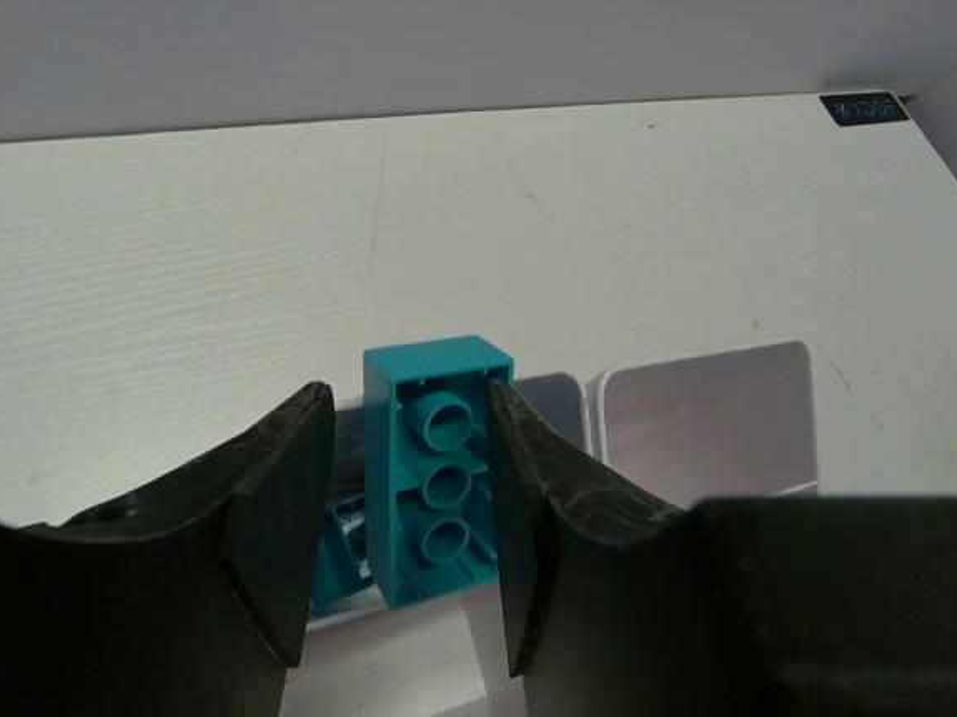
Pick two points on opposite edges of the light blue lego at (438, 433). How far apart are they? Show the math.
Physical size ~ 6.4 cm
Opposite edges: (437, 342), (442, 595)
Size in the image = sqrt((442 - 437)**2 + (595 - 342)**2) = 253 px
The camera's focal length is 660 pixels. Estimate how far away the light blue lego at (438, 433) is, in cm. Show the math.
Depth = focal length * physical size / size in the image = 660 * 6.4 / 253 = 16.7 cm
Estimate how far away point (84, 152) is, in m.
0.313
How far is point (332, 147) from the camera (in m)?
0.363
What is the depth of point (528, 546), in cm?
7.5
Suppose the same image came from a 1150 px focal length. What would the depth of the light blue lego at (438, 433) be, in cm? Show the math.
Depth = focal length * physical size / size in the image = 1150 * 6.4 / 253 = 29.1 cm
